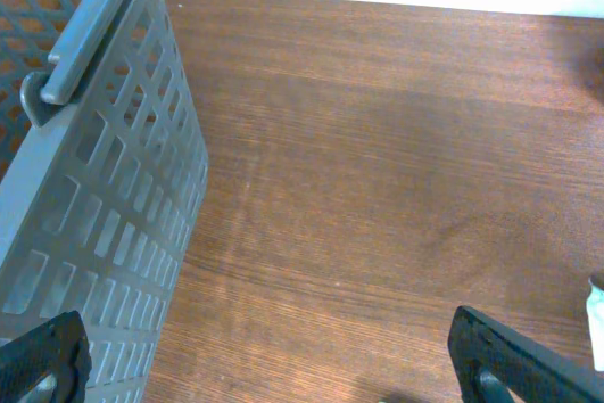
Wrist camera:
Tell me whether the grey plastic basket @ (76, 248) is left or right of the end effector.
It's left for the grey plastic basket @ (76, 248).
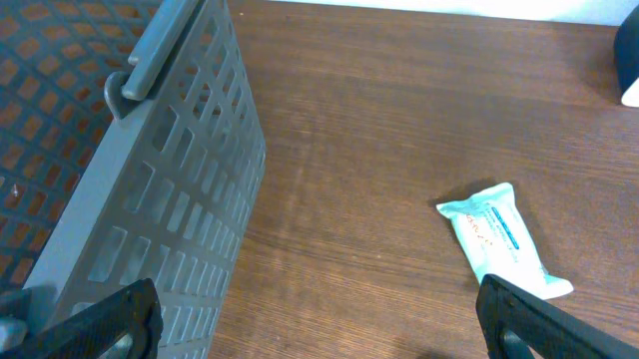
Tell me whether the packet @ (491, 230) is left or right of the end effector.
It's right for the packet @ (491, 230).
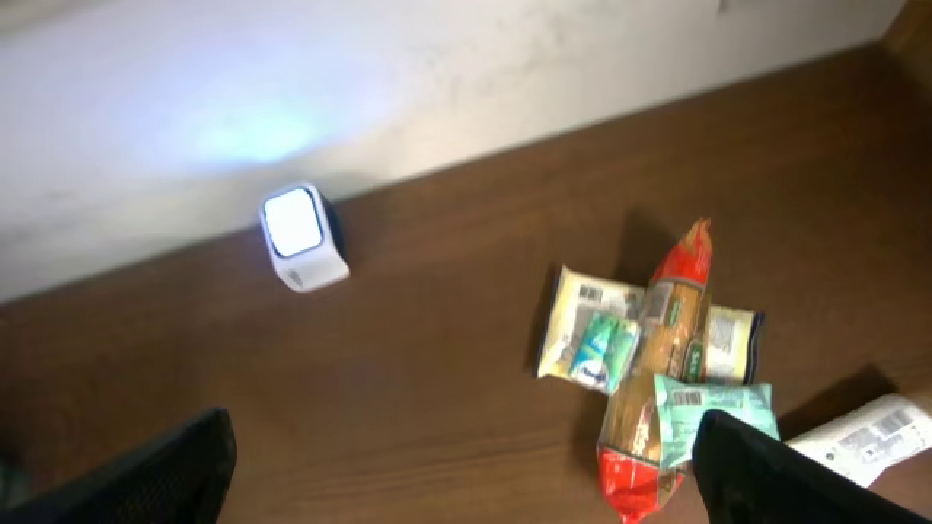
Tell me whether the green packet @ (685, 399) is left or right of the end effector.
It's right for the green packet @ (685, 399).
